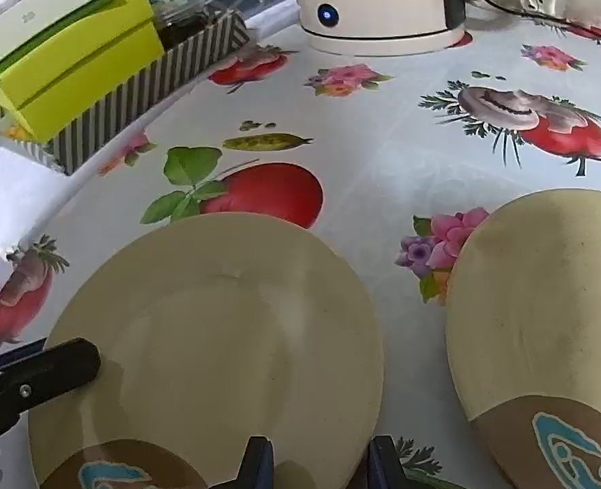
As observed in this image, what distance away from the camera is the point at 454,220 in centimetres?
18.3

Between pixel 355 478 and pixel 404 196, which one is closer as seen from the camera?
pixel 355 478

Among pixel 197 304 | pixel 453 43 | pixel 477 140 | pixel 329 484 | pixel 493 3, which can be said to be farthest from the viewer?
pixel 493 3

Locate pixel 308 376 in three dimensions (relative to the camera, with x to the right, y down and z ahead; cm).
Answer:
(0.2, 4.4, 13.6)

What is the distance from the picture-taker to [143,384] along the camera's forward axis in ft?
0.50

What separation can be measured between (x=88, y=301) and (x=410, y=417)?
144 millimetres

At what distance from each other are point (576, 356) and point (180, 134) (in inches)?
10.62

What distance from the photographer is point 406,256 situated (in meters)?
0.17

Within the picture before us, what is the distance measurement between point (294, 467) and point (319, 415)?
0.02m

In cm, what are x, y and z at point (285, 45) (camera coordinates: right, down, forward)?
(-1.5, -18.6, 35.9)

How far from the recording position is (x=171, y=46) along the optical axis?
0.37 m

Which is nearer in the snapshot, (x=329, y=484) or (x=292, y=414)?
(x=329, y=484)

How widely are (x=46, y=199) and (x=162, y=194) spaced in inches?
5.07

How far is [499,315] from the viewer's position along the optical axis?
134 millimetres

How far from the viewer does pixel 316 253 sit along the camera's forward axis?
0.519 feet

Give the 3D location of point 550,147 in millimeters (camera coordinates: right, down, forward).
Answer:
(140, -63, 207)

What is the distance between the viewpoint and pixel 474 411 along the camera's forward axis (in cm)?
10.9

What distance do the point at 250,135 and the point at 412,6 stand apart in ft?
0.54

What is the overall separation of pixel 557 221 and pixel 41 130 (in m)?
0.38

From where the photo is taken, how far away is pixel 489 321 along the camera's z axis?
0.432 ft

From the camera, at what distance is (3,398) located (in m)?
0.11

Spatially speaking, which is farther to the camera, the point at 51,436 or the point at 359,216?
the point at 359,216

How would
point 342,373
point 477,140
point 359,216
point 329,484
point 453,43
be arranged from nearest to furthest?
point 329,484 → point 342,373 → point 359,216 → point 477,140 → point 453,43
